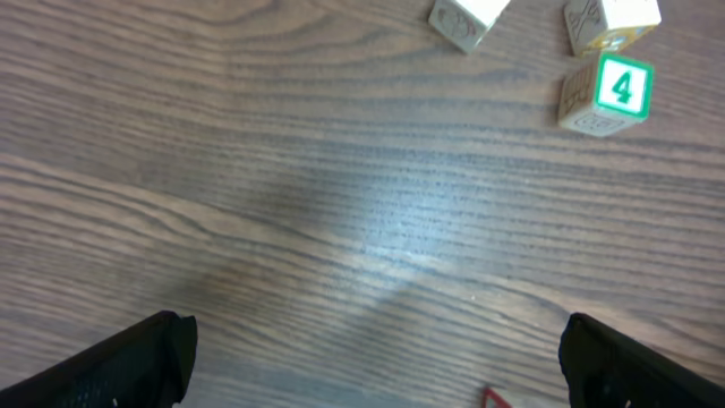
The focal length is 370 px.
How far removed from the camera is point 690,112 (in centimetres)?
22.0

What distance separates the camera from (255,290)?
18.5 centimetres

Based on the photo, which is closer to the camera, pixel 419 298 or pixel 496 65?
pixel 419 298

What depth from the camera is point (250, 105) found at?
0.196 metres

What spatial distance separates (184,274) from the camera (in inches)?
7.19

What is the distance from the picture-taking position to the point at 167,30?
197 mm

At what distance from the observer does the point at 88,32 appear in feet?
0.634

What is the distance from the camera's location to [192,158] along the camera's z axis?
19.0 cm

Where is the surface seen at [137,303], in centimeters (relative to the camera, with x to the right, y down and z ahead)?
(-11.1, 4.8, 17.9)

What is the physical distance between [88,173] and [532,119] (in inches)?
9.44

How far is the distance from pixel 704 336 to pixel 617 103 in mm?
140

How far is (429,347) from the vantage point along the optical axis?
189 millimetres

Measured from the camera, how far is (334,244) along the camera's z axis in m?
0.191

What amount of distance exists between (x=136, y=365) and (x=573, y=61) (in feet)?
0.829

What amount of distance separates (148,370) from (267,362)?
0.365 ft

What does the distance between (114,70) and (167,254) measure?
101 millimetres

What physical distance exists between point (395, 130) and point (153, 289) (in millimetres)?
148

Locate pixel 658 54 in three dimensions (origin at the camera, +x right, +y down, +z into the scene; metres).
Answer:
(0.181, -0.092, 0.223)

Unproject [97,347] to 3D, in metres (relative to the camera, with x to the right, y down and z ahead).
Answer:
(-0.052, 0.028, 0.071)

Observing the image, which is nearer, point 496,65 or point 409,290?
point 409,290
